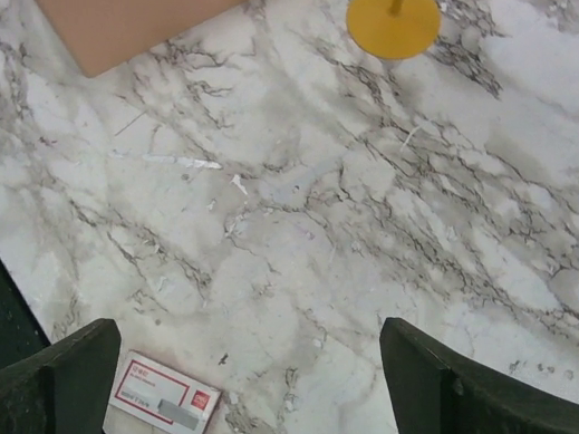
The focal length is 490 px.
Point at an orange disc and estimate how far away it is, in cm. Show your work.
Position in the image: (395, 36)
Opposite edges: (348, 27), (438, 27)
Span in pixels = 438 − 348 = 90 px
True span ≈ 7.2 cm
Depth = focal length × true span ÷ span in pixels = 490 × 7.2 ÷ 90 = 39.2 cm
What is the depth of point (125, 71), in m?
0.389
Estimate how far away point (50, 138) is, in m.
0.378
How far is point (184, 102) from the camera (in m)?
0.380
